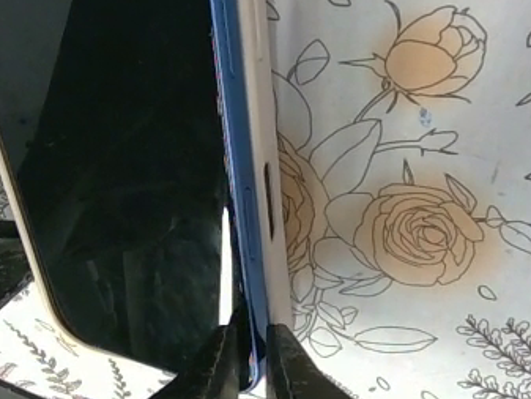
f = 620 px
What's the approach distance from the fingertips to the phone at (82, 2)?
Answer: 0.040 m or so.
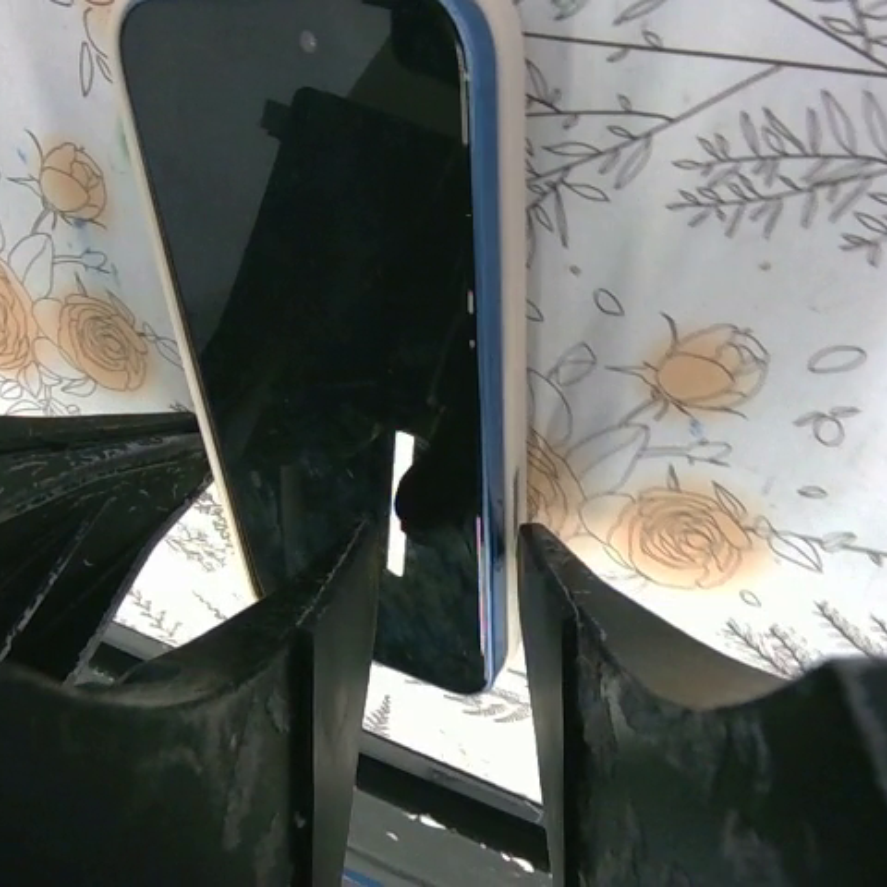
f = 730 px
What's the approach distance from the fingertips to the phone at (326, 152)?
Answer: 0.034 m or so.
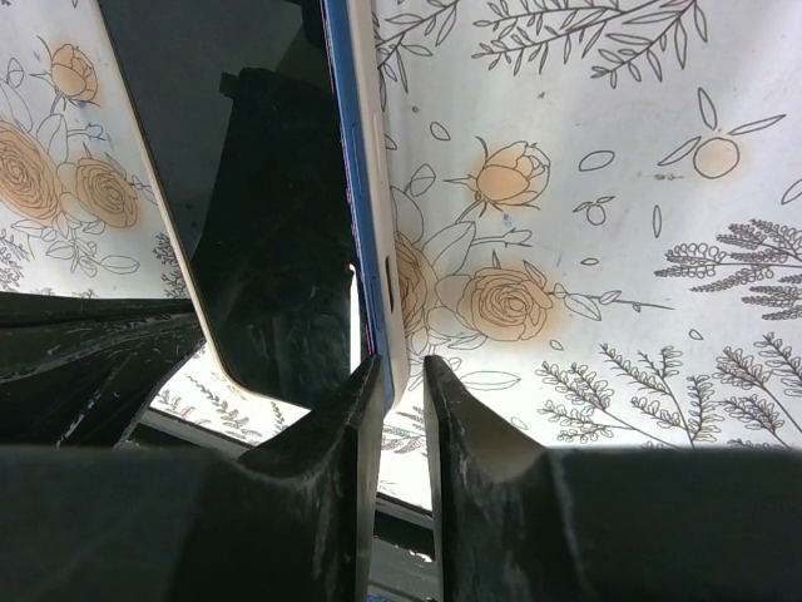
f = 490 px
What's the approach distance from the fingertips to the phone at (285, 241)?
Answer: 0.025 m or so.
